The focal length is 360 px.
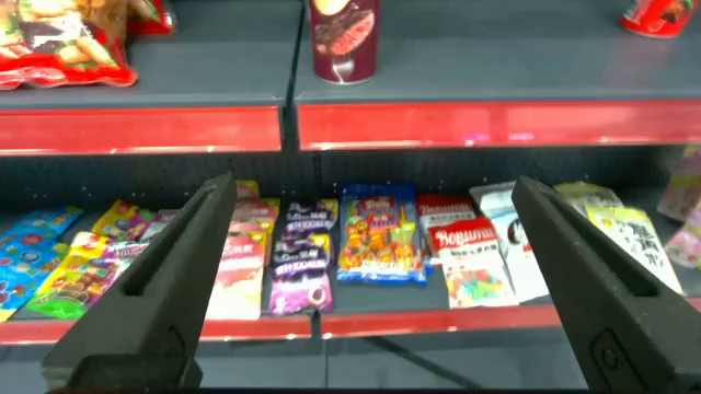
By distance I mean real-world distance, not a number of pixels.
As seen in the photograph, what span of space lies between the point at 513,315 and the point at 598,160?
421 mm

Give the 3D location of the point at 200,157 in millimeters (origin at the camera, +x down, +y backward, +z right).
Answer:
(-96, -736, -308)

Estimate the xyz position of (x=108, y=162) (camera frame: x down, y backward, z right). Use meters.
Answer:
(-0.086, -0.742, -0.504)

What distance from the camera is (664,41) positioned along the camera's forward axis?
437 mm

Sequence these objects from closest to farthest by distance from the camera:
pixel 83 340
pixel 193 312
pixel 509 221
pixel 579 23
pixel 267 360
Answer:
pixel 83 340 < pixel 193 312 < pixel 579 23 < pixel 509 221 < pixel 267 360

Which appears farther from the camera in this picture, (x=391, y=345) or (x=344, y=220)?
(x=391, y=345)

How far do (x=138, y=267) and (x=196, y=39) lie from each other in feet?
1.405

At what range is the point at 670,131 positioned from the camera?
13.64 inches

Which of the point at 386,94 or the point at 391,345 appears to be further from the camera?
the point at 391,345

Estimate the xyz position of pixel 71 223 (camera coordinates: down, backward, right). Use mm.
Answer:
(41, -747, -585)

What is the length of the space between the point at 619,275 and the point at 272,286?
2.016 feet

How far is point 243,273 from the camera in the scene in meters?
0.649

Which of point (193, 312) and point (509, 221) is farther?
point (509, 221)

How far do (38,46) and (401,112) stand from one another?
34.2cm

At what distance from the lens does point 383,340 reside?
0.985 metres

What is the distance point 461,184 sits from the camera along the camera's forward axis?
824 millimetres

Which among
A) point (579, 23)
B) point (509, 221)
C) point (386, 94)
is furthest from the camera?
point (509, 221)

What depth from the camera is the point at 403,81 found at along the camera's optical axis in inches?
13.87

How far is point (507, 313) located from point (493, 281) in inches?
2.42

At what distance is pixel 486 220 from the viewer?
0.713m

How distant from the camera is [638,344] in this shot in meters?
0.071

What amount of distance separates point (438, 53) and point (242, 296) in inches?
19.51

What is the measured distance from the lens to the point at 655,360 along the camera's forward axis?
67 millimetres
